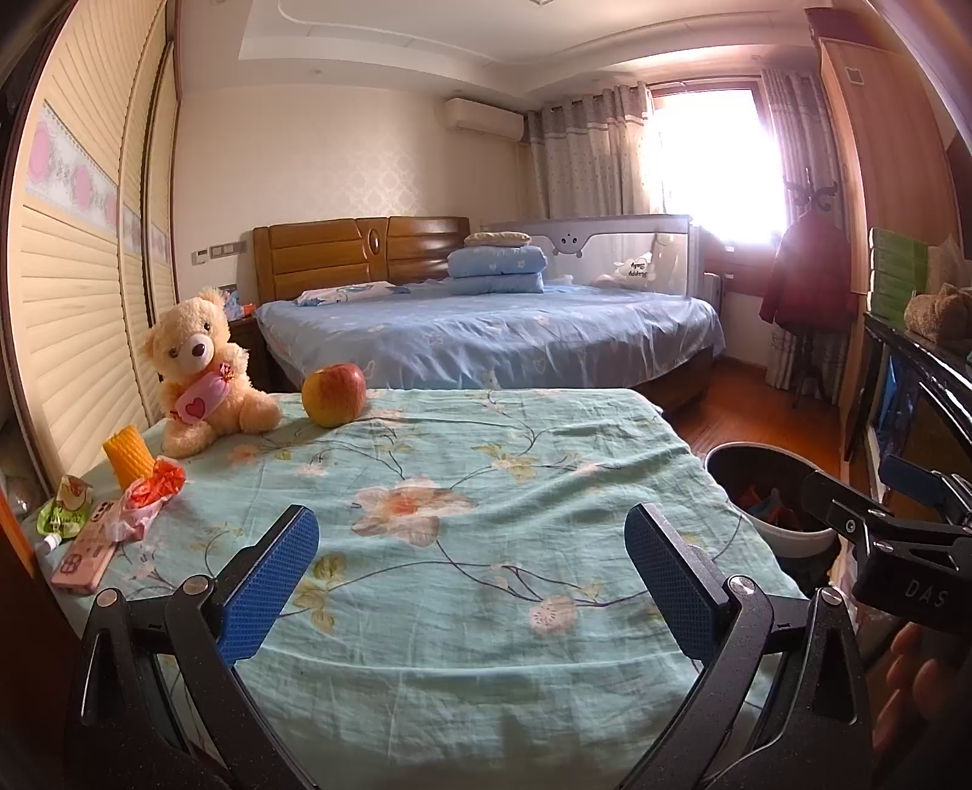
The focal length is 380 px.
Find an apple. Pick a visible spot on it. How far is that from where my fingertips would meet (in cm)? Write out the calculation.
Where the fingertips would meet: at (467, 497), depth ≈ 13.1 cm
Apple: at (335, 395), depth ≈ 45.9 cm
Ahead = object depth − fingertip depth = 45.9 − 13.1 = 32.8 cm
Right of the fingertips ≈ -16.9 cm
Down from the fingertips ≈ -4.0 cm
Straight-line distance = √(ahead² + right² + down²) = √(32.8² + (-16.9)² + (-4.0)²) = 37.1 cm
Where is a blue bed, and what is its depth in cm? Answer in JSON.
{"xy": [486, 335], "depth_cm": 77.9}
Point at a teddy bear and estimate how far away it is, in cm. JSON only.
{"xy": [198, 374], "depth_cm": 39.6}
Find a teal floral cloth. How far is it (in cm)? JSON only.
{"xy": [462, 487], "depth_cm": 34.1}
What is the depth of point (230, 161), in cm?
178.8
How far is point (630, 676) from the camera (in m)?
0.147
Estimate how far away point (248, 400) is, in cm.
46.3
